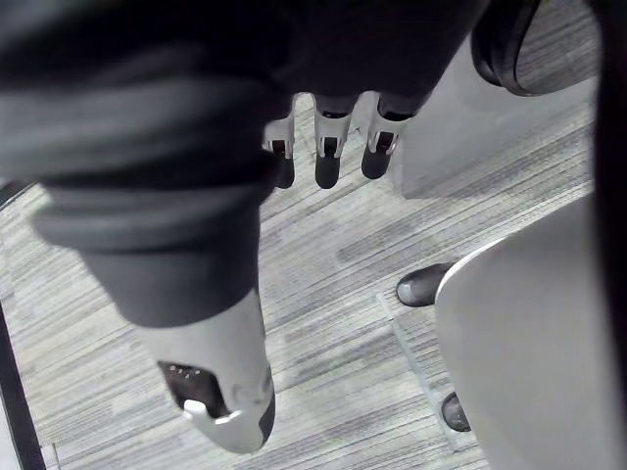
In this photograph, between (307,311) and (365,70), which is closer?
(365,70)

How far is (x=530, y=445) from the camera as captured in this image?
0.423 feet

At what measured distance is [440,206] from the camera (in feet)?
1.90

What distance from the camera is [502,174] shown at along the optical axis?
554 mm

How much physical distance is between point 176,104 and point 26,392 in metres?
1.25

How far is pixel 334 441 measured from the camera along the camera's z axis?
598mm

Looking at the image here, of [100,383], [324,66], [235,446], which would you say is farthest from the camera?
[100,383]

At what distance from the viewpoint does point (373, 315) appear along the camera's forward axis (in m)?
0.60

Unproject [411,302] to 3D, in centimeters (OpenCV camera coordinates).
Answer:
(20.9, 10.9, 57.3)

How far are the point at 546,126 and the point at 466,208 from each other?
8.05 inches

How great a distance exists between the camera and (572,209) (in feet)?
0.46

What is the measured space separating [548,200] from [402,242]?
0.26 meters

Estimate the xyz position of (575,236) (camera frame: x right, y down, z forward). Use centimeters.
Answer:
(12.7, -0.5, 13.6)

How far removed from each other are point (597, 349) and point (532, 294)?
0.03 meters

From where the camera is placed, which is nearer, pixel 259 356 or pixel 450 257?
pixel 259 356

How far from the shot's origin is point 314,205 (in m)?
0.67

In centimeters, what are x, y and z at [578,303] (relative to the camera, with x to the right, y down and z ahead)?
(12.1, 2.5, 12.8)

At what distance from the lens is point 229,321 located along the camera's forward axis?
62 mm

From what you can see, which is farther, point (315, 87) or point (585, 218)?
point (585, 218)

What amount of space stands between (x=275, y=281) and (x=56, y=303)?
724 mm

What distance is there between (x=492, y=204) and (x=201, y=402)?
625mm

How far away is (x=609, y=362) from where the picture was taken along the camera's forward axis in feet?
0.39

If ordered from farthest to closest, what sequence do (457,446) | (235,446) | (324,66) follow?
(457,446), (235,446), (324,66)
